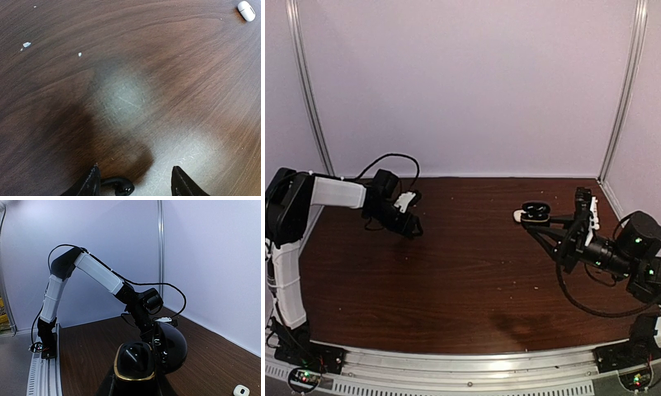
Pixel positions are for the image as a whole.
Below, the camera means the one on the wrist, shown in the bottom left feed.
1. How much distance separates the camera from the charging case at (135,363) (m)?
0.064
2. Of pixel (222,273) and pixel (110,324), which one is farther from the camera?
pixel (110,324)
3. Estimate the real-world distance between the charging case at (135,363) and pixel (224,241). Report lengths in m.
0.669
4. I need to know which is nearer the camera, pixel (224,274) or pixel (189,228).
pixel (224,274)
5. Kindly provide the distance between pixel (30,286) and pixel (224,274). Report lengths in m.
0.982
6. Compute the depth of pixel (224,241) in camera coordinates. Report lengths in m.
0.499
